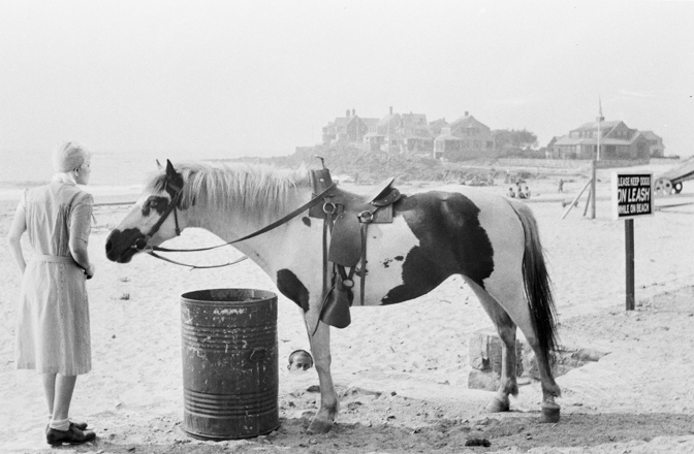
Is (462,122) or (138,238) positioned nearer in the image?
(138,238)

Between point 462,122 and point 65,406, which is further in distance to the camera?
point 462,122

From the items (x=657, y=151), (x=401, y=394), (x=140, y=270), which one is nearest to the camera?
(x=401, y=394)

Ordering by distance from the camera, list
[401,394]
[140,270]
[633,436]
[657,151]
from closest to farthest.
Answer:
[633,436] < [401,394] < [140,270] < [657,151]

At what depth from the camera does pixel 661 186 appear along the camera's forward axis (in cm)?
677

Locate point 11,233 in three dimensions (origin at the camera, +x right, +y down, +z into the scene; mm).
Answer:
(-1927, 39, 3850)

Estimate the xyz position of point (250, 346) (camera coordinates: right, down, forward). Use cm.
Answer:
(-58, 72, 404)

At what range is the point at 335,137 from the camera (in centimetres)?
6856

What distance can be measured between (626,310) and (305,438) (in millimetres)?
4862

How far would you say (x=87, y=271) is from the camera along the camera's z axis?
397cm

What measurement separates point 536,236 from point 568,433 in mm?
1262

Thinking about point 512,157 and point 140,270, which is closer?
point 140,270

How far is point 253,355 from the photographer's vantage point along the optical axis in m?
4.05

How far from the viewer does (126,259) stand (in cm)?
414

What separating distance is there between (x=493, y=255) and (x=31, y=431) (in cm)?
330

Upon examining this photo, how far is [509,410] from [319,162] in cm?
212

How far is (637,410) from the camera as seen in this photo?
14.6 ft

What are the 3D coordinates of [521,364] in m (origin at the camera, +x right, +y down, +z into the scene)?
(1.46, 1.16, 5.63)

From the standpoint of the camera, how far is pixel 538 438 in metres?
3.97

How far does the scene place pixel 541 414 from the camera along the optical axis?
4289 mm

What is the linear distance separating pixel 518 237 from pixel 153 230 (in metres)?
2.32

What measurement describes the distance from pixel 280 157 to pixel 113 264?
51666mm

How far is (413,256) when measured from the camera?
420cm
